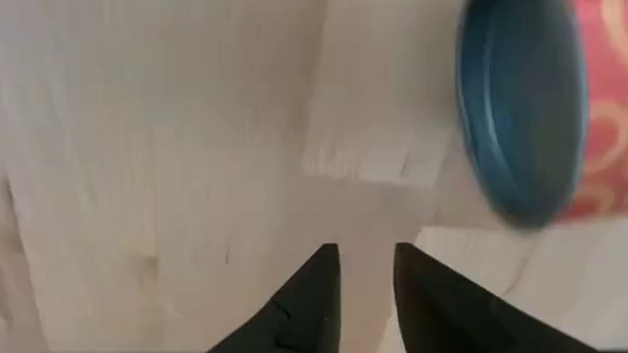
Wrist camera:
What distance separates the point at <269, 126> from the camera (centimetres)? 12.8 cm.
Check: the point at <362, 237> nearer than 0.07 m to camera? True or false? False.
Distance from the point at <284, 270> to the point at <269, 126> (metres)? 0.054 m.
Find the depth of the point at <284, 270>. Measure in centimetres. 15.3 cm.
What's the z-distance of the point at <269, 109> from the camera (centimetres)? 12.6 cm.
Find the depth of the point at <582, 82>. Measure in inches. 2.7 in.
